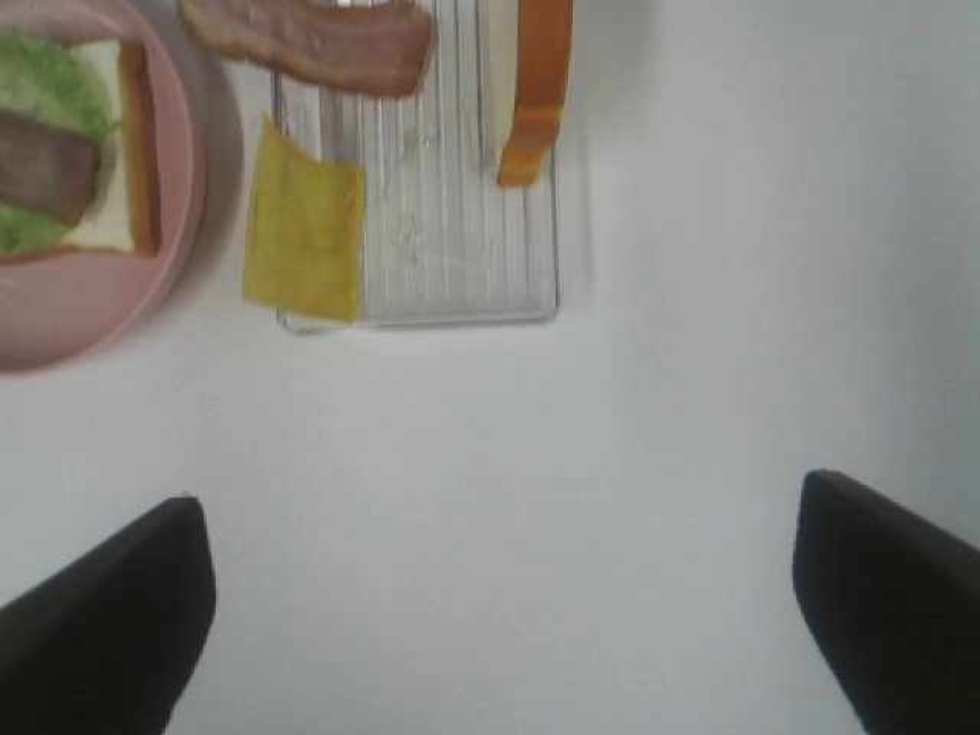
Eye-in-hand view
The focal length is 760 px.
Is the brown-pink toy bacon strip near 348,49 in the direction the gripper goes when it moves right in the camera image?
(A) yes
(B) no

B

If x-coordinates increased from the right edge toward the left edge, would the brown-pink toy bacon strip near 348,49 have a lower x-coordinate than the sandwich near 77,114?
(A) yes
(B) no

A

Imagine wiping the image blank with a sideways stroke beginning at the left border. Does the pink plate near 66,305 vanish ahead of the centre point?
(A) yes
(B) no

A

